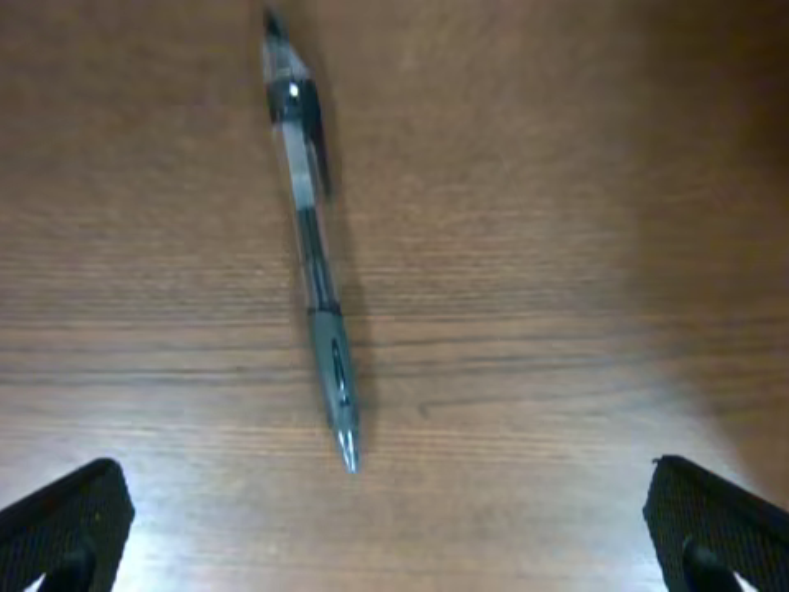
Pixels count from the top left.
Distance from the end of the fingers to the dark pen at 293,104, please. 0.115 m
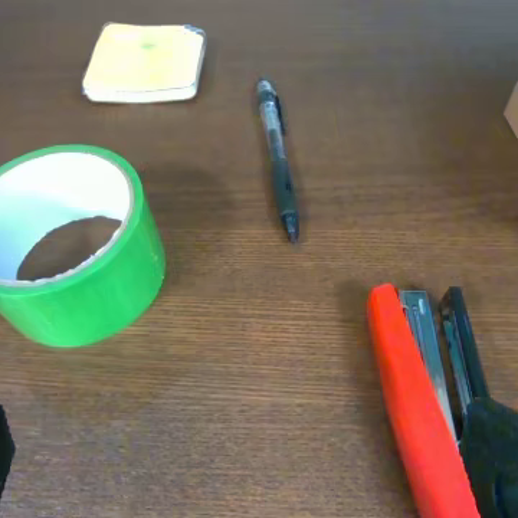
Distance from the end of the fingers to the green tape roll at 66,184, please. 0.192 m
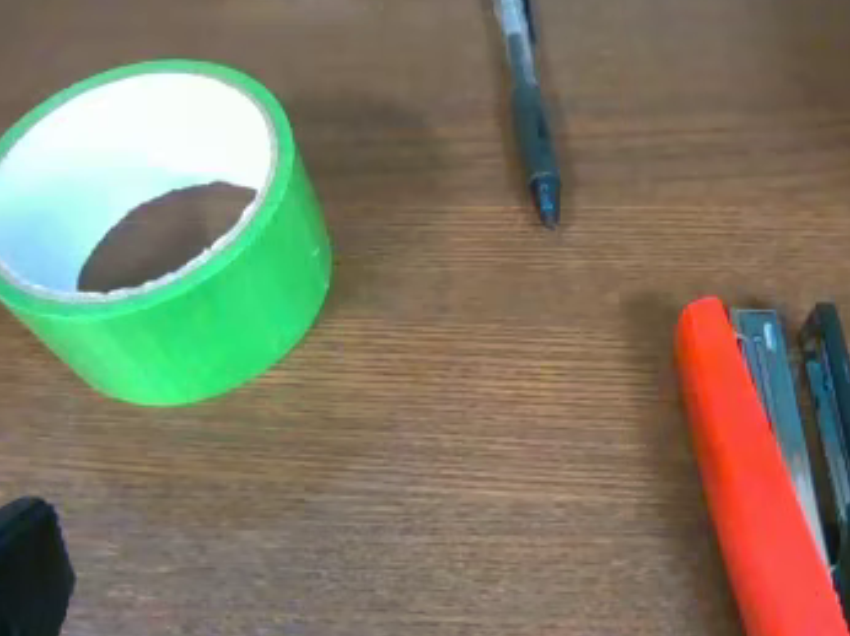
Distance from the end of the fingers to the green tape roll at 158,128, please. 0.192 m
